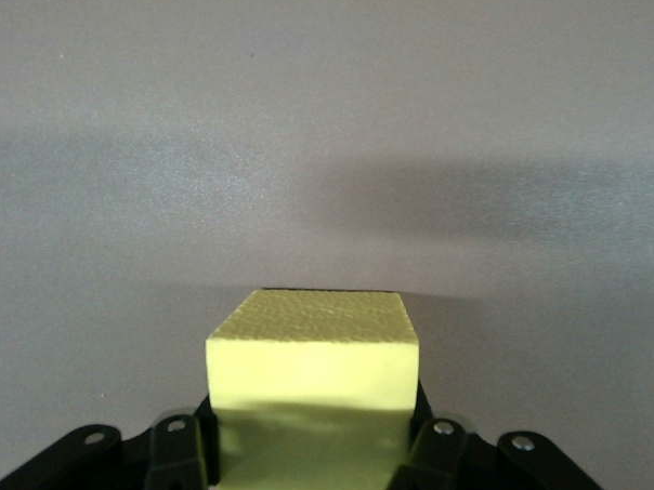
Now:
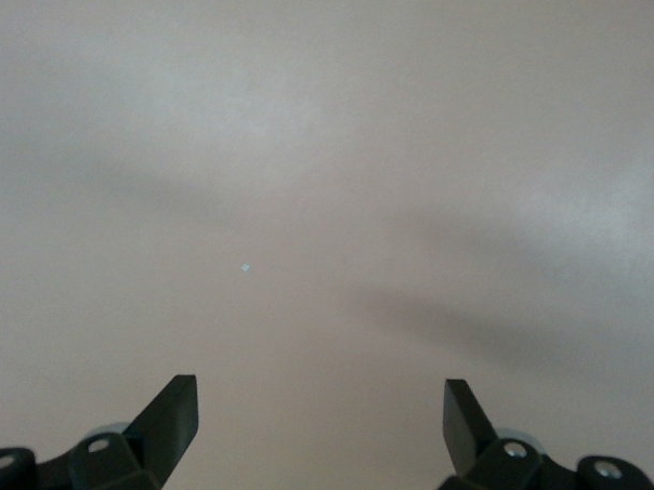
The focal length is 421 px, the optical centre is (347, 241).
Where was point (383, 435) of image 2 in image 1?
out of view
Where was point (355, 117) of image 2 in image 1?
[155, 188]
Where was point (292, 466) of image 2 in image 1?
out of view
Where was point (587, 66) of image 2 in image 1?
out of view
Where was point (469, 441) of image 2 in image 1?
on the gripper
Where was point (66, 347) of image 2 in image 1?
out of view
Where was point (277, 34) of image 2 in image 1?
out of view
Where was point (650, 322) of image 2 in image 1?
out of view
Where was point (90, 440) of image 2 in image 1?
on the gripper
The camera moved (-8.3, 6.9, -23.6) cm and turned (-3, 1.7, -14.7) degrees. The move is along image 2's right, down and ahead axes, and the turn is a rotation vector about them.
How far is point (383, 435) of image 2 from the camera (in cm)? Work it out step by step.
In image 1: out of view, so can't triangulate
Depth by eye ≈ 45.7 cm
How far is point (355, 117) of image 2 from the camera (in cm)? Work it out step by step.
In image 1: (155, 188)
Lens distortion: small
With the camera's turn undone = (155, 188) rotated by (3, -1.7, 14.7) degrees = (161, 115)
Parallax in x = 161 - 355 = -194 px
Pixels from centre = 161 - 347 = -186 px
Depth = (focal length · move right - pixels from centre · move ahead) / parallax = (421 · (-8.3) - (-186) · (-23.6)) / (-194) = (-3494.3 - 4389.6) / (-194) = -7883.9 / (-194) = 40.6 cm
